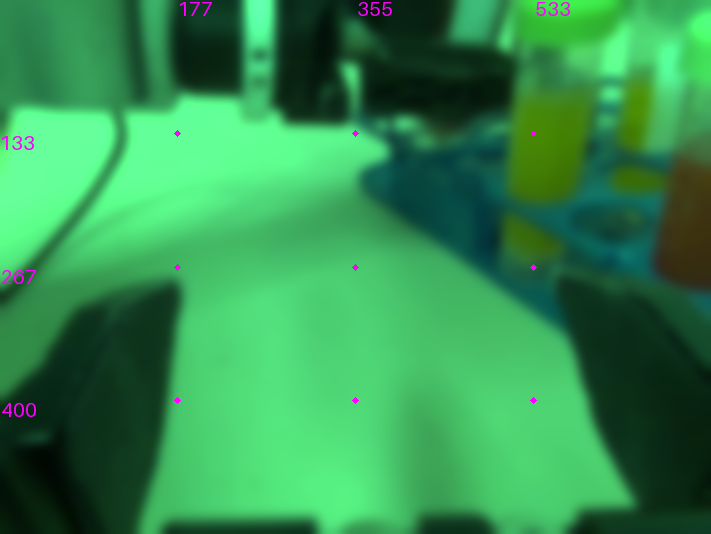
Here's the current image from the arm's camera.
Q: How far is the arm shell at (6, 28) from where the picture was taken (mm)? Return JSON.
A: {"answer_mm": 174}
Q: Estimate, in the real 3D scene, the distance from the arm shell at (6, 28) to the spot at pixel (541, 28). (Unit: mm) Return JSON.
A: {"answer_mm": 167}
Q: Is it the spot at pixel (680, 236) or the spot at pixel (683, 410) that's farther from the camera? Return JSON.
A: {"answer": "spot at pixel (680, 236)"}
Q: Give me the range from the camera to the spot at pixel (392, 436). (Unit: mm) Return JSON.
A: {"answer_mm": 194}
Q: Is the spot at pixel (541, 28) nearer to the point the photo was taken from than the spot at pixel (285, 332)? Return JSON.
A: {"answer": true}
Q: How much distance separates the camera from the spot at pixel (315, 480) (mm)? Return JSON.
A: {"answer_mm": 183}
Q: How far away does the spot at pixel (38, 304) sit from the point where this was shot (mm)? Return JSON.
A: {"answer_mm": 282}
